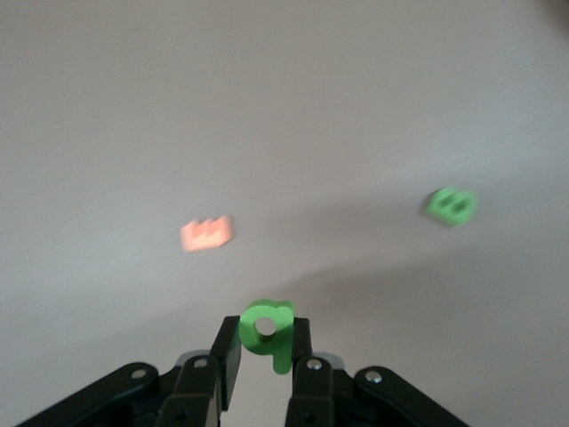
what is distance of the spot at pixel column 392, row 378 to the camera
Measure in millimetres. 109
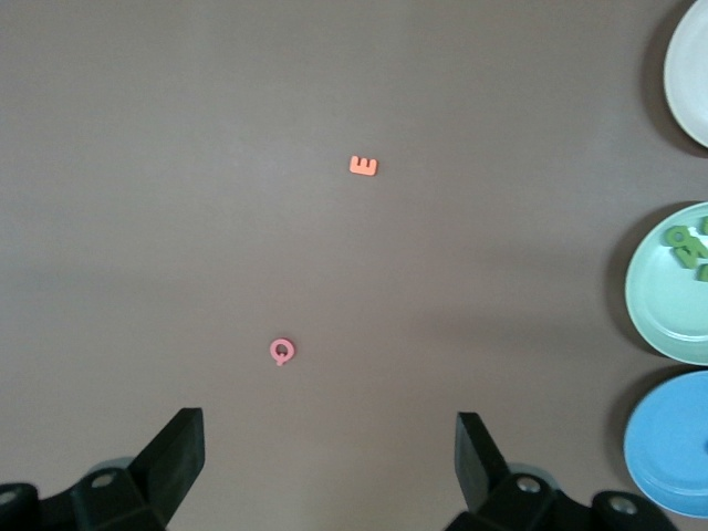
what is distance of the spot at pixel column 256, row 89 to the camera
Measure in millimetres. 544
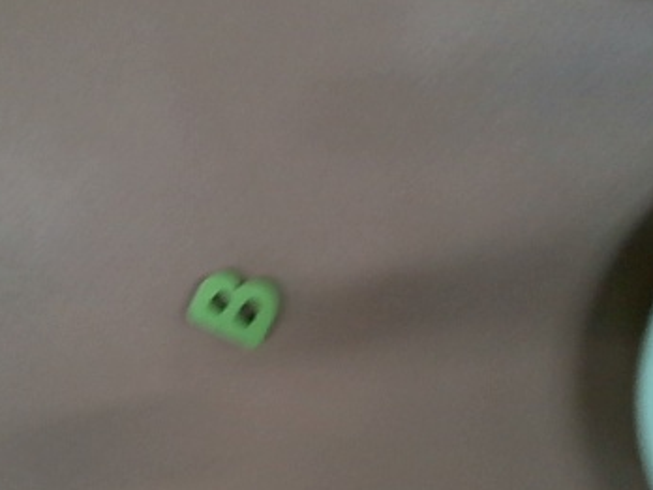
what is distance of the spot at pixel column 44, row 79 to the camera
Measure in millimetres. 275
